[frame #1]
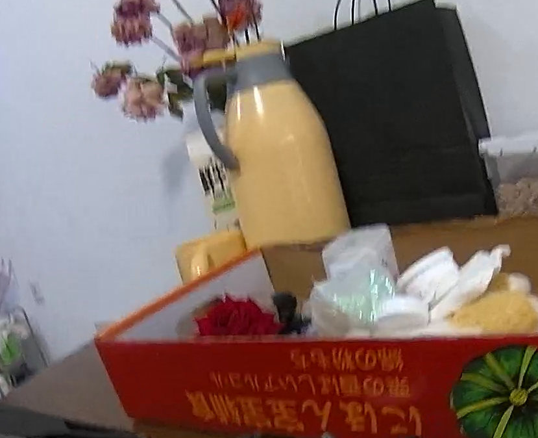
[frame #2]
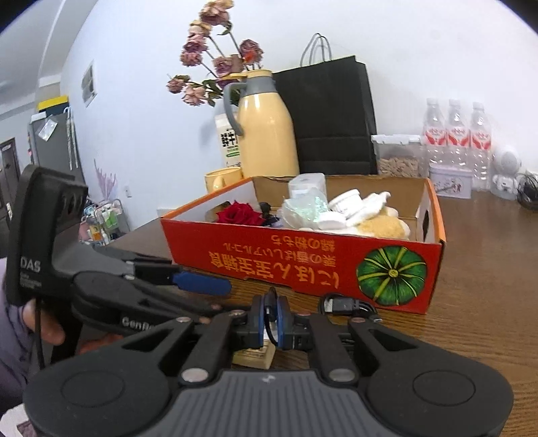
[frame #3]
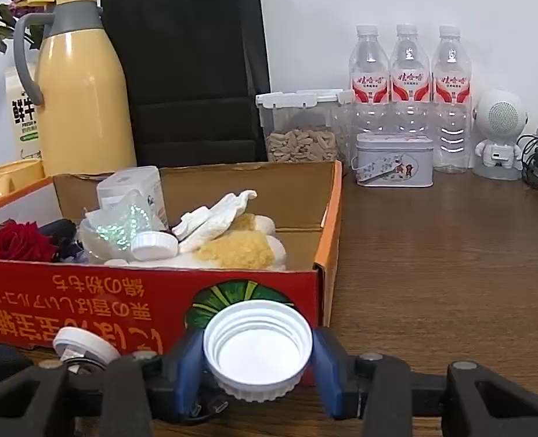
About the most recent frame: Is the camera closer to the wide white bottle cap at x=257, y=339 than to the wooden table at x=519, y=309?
Yes
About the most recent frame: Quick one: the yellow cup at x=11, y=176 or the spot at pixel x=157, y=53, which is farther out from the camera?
Probably the spot at pixel x=157, y=53.
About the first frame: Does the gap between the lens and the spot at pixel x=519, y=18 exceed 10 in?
Yes
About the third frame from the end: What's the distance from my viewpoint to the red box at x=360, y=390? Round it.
Its depth is about 9 in.
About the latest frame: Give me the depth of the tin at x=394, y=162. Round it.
22 in.
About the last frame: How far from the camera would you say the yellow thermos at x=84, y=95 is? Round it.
Roughly 21 in from the viewpoint.
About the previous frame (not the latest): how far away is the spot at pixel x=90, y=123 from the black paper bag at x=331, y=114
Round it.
About 84 in, straight-line.
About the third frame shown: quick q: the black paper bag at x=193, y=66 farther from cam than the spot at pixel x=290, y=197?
Yes
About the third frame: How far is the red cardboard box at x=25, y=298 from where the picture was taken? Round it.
9 in or so.
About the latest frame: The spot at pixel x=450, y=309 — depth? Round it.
About 11 in from the camera.
